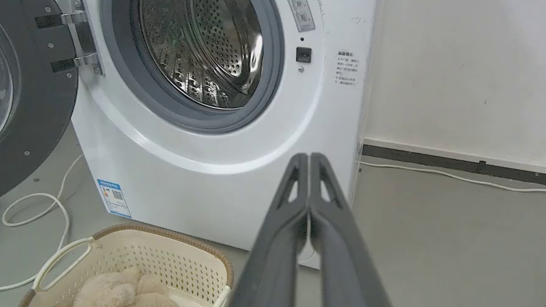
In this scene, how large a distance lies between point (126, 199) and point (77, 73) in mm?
316

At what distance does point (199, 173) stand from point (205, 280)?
0.203 metres

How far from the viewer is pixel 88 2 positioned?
1.760ft

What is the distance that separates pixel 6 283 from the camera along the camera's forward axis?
69.3 centimetres

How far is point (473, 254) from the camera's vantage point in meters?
0.693

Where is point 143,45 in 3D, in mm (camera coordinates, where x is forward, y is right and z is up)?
(620, -256, 215)

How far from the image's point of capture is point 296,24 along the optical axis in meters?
0.423

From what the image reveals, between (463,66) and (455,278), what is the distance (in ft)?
1.865

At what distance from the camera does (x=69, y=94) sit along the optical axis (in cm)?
57.0

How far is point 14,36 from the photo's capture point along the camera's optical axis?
48.1 cm

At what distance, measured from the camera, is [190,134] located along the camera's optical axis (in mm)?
604

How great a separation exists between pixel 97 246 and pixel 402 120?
87.3cm

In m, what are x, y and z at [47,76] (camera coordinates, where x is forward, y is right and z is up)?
(0.536, -0.381, 0.131)

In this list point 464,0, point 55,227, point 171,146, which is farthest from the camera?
point 55,227

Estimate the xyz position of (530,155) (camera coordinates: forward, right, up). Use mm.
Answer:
(857, 798, -8)

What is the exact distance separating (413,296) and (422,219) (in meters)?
0.245

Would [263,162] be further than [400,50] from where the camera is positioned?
No

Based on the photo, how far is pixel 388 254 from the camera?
0.715 meters

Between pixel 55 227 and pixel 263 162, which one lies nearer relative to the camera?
pixel 263 162

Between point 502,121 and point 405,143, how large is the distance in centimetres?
29.0

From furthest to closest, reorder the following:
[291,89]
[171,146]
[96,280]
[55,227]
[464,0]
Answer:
[55,227]
[464,0]
[171,146]
[96,280]
[291,89]

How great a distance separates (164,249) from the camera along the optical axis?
2.015 feet

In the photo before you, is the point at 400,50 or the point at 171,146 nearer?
the point at 171,146
